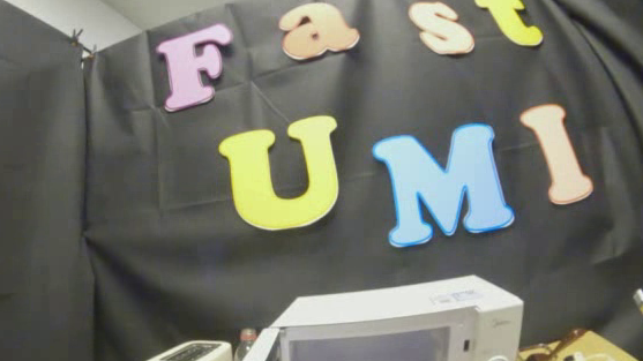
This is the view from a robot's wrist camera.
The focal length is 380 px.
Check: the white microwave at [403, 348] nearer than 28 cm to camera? no
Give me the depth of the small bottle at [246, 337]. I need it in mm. approximately 687 mm
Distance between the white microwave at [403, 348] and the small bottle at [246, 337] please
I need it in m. approximately 0.324 m
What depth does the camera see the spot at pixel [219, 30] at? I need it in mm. approximately 1236 mm
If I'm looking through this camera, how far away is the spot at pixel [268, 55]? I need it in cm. approximately 118.2 cm
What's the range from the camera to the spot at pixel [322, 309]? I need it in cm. approximately 70.2 cm
